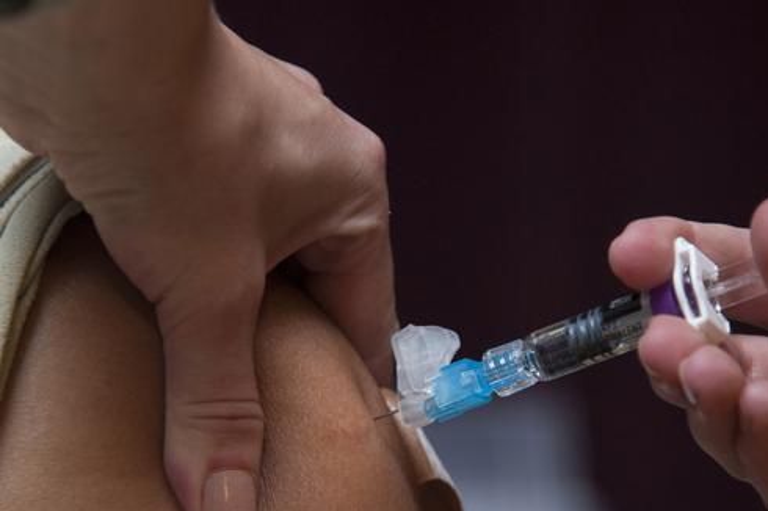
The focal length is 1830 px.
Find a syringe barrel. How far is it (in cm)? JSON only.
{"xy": [590, 336], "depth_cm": 40.5}
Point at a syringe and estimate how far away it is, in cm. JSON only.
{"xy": [563, 339], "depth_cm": 40.9}
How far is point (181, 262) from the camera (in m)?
0.38
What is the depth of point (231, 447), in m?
0.40
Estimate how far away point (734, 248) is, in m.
0.43
